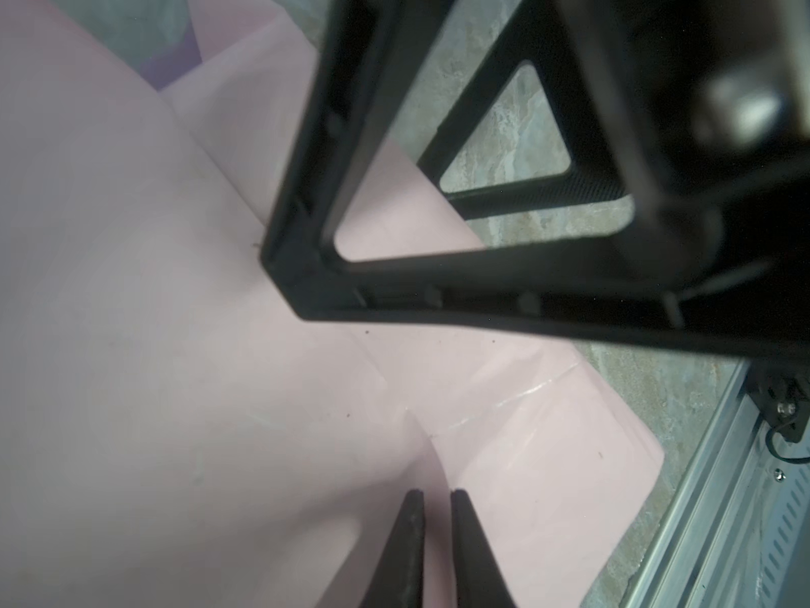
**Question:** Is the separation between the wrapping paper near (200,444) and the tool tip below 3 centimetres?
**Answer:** No.

